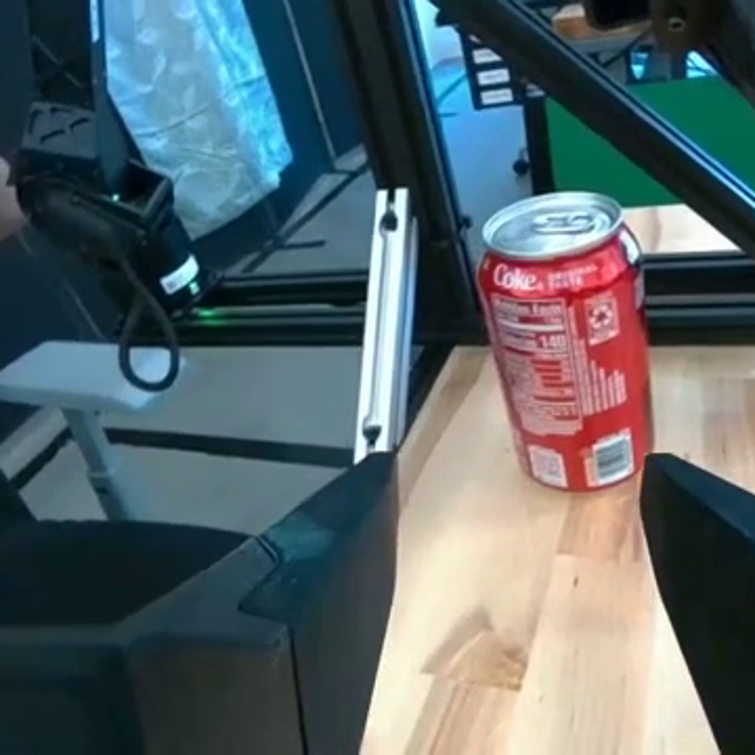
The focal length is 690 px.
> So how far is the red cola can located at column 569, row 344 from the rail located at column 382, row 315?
14.4 cm
